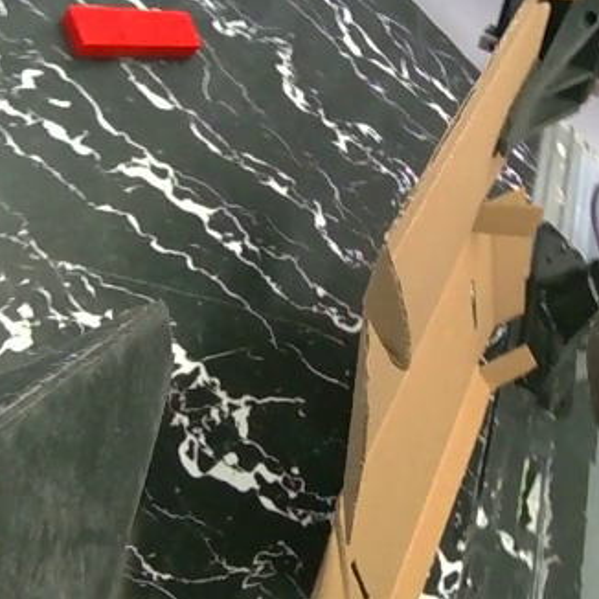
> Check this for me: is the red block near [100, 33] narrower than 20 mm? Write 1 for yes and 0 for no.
0
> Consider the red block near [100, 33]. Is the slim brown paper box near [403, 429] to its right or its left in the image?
right
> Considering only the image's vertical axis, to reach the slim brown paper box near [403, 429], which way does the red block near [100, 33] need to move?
down
